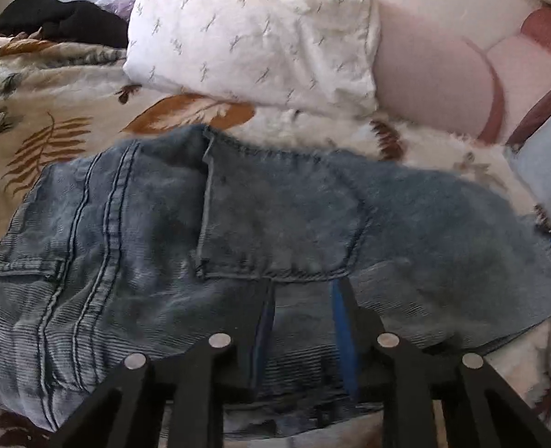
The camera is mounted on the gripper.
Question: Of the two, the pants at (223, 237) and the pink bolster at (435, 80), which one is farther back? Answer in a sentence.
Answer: In terms of distance to the camera, between the pants at (223, 237) and the pink bolster at (435, 80) the larger belongs to the pink bolster.

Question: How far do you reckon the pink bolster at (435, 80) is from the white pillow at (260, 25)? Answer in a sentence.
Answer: The white pillow at (260, 25) lies at a distance from the pink bolster at (435, 80) of about 37.0 centimeters.

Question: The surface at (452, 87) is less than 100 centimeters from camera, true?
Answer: Yes

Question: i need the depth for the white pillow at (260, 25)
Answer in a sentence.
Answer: The range from the camera to the white pillow at (260, 25) is 29.1 centimeters.

